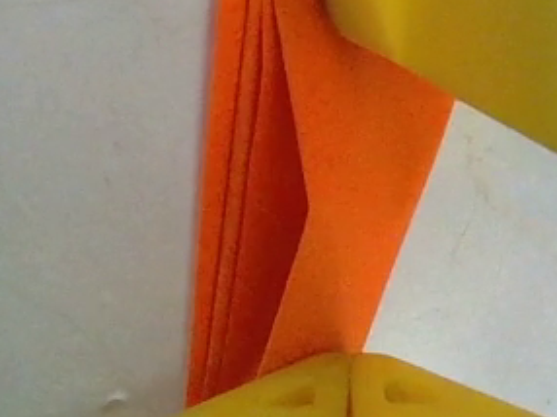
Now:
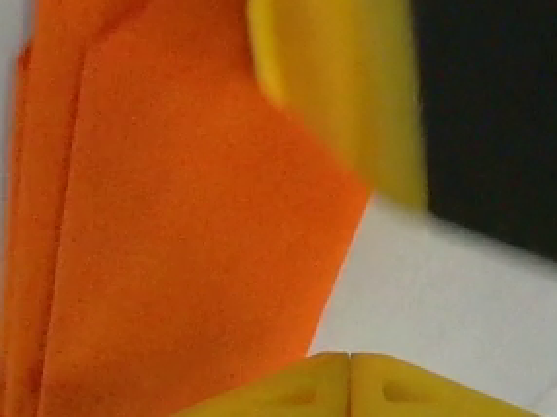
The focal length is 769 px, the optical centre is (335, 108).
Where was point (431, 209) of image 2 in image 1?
moved
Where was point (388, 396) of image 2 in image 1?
on the gripper
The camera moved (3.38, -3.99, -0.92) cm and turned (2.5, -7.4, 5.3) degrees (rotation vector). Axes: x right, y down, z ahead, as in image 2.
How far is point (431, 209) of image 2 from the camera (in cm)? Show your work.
Same point in image 1: it moved, so can't triangulate
Depth by eye ≈ 7.6 cm
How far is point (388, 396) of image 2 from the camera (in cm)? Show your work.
Same point in image 1: it moves with the camera, so can't triangulate
Depth by eye ≈ 8.0 cm
